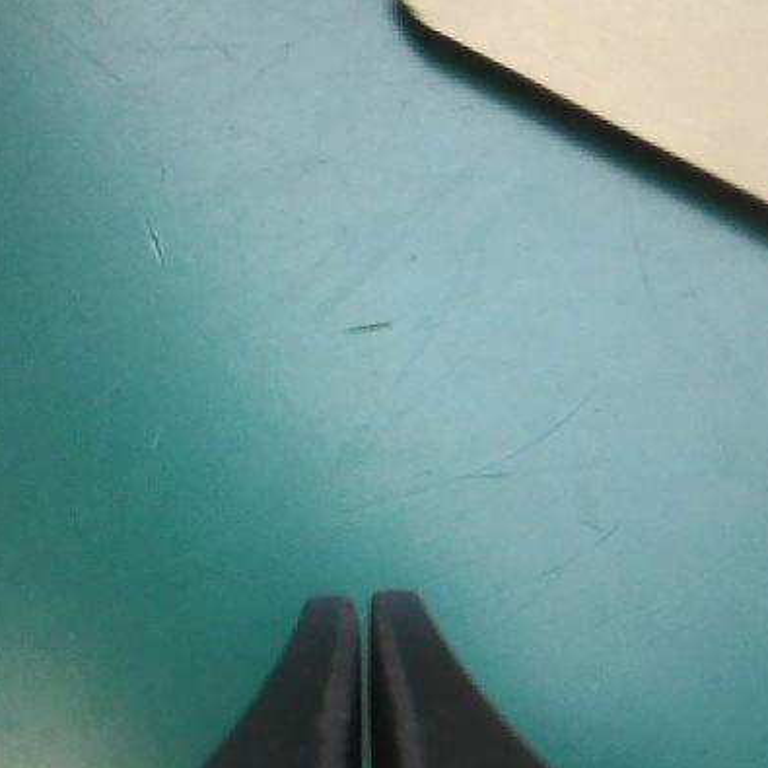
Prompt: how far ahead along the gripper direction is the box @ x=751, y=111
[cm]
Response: About 12.5 cm

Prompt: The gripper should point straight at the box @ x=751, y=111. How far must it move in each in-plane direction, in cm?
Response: Right: 8.9 cm / up: 5.8 cm

